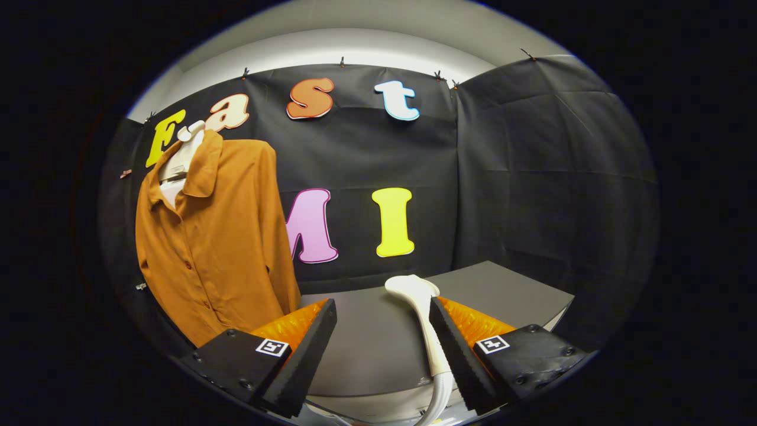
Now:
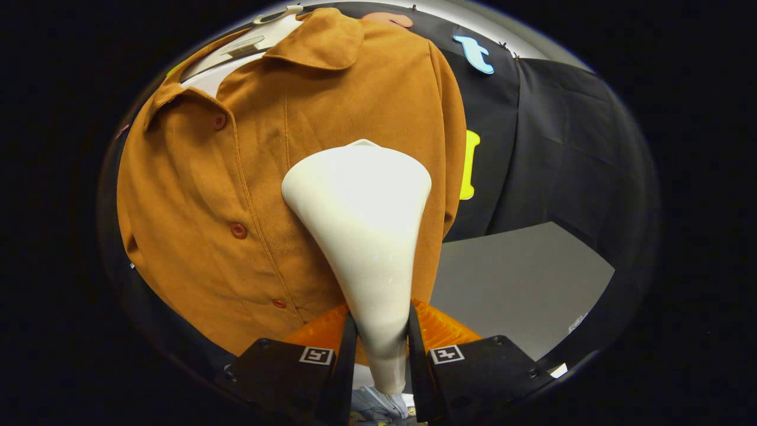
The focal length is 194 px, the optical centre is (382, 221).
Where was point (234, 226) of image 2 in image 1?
[187, 263]
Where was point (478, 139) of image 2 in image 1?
[409, 194]
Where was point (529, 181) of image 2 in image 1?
[480, 221]
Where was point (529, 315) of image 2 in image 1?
[372, 355]
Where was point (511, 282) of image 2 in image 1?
[371, 324]
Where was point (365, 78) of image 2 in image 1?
[220, 197]
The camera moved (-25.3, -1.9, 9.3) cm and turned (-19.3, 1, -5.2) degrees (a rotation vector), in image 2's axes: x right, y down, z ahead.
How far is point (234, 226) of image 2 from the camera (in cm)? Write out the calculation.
Same point in image 1: (187, 263)
Lens distortion: too large to triangulate
Estimated depth ≈ 12.0 cm
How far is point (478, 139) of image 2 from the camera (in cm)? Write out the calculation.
Same point in image 1: (409, 194)
Lens distortion: too large to triangulate
Estimated depth ≈ 66.3 cm
